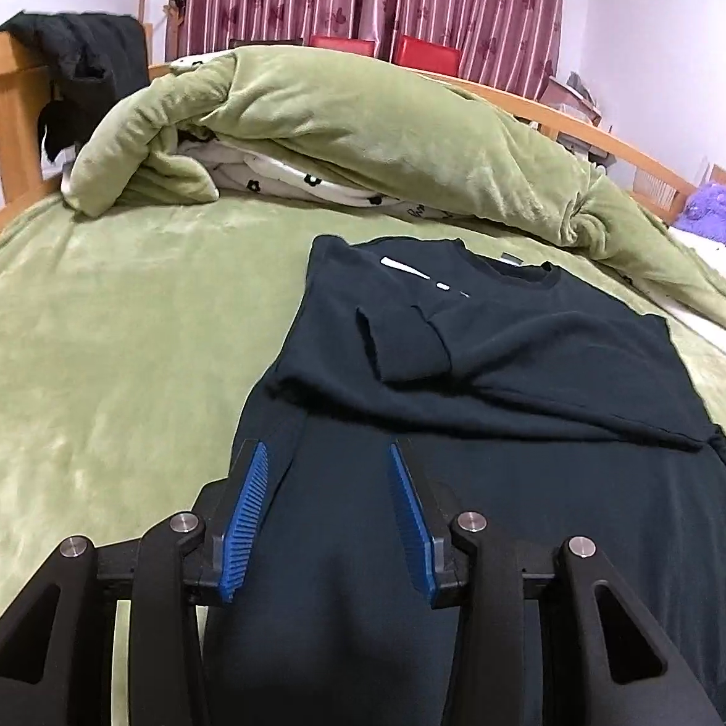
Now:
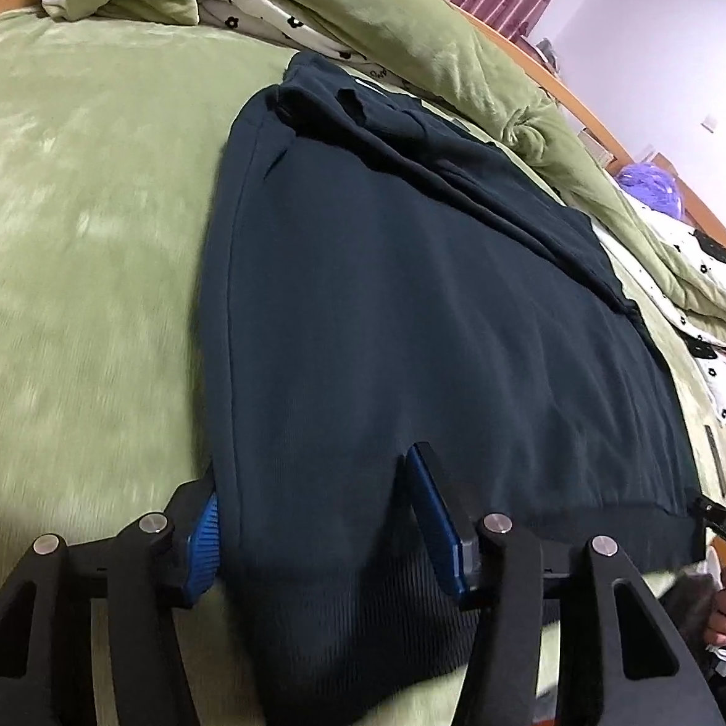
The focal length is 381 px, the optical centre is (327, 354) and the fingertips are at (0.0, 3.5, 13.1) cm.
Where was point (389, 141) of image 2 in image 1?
[412, 387]
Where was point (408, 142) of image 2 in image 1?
[434, 378]
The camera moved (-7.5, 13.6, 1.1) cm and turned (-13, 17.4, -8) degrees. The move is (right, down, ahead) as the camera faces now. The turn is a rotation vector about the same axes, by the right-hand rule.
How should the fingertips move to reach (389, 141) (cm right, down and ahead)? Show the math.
In image 1: (412, 387)
Lens distortion: too large to triangulate
Depth by eye ≈ 27.2 cm
Right of the camera ≈ 5.1 cm
Down from the camera ≈ -17.3 cm
Offset = (right, down, depth) - fingertips = (5.1, -17.3, 27.2) - (0.0, 3.5, 13.1) = (5.1, -20.8, 14.1) cm
Between the fingers? no
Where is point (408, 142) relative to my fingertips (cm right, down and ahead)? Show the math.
In image 1: (434, 378)
Lens distortion: too large to triangulate
Depth by eye ≈ 27.6 cm
Right of the camera ≈ 6.8 cm
Down from the camera ≈ -17.6 cm
Offset = (right, down, depth) - fingertips = (6.8, -17.6, 27.6) - (0.0, 3.5, 13.1) = (6.8, -21.1, 14.5) cm
Between the fingers? no
